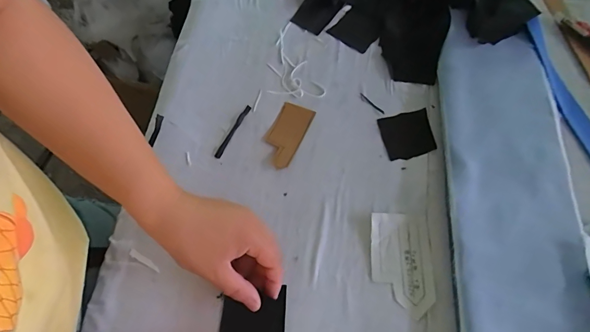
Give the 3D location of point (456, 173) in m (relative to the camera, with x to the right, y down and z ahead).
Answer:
(0.166, 0.007, 0.377)

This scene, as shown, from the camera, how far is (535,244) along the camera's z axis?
351 mm

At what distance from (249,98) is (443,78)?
23.4 cm

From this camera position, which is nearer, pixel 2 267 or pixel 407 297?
pixel 2 267

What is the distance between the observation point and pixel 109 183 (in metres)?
0.295

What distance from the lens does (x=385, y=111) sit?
43.5cm

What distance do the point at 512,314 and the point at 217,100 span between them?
382 mm

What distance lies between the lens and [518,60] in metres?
0.435

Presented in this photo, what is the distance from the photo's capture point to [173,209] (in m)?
0.299

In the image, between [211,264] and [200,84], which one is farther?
[200,84]

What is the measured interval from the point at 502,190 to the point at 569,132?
12.5 cm

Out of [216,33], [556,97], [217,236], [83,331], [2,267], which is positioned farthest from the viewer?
[216,33]

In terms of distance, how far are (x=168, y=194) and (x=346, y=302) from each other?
7.60 inches

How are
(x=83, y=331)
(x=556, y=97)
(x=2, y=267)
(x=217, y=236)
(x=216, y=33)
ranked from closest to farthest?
(x=2, y=267) → (x=217, y=236) → (x=83, y=331) → (x=556, y=97) → (x=216, y=33)

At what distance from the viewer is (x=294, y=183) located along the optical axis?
401 millimetres

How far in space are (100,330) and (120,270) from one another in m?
0.055

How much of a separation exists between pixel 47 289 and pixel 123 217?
0.442ft

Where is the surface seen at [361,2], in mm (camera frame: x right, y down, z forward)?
(92, -226, 511)

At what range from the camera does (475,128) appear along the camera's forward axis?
409mm

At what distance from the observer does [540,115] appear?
0.407m

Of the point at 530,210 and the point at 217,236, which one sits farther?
the point at 530,210

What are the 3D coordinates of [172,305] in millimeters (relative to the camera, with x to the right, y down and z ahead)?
(-118, 134, 353)

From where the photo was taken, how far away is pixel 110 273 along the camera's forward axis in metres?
0.368
